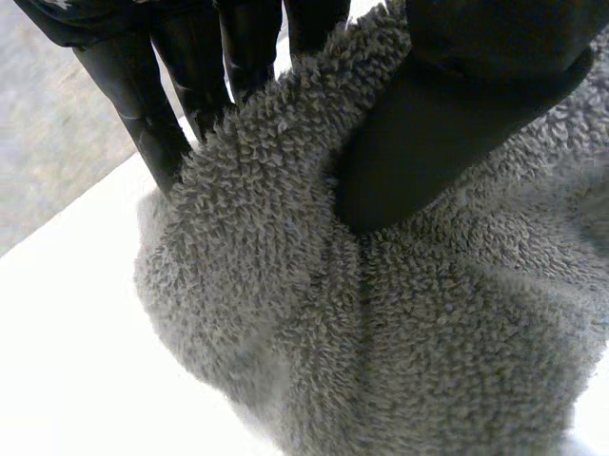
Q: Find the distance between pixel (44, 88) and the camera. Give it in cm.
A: about 56.7 centimeters
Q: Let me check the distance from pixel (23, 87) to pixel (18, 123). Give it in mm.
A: about 53 millimeters
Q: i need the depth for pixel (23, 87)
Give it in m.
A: about 0.555 meters
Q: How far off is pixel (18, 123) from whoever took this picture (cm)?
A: about 56.7 centimeters
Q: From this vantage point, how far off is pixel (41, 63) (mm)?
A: about 555 millimeters
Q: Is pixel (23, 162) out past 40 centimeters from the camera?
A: yes
